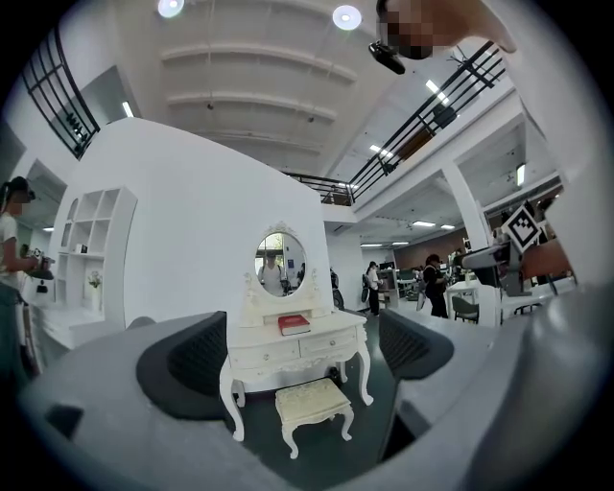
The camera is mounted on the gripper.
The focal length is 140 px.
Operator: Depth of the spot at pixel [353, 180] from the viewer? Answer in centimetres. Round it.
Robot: approximately 395 cm
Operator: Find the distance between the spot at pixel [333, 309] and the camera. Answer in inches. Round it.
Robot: approximately 49 in
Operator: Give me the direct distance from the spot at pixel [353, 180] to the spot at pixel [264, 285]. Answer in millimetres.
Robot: approximately 3945 mm
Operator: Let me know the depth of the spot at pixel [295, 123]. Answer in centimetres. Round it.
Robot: approximately 400 cm
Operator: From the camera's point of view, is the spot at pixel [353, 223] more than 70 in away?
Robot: yes
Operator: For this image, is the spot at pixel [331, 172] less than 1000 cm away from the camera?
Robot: yes
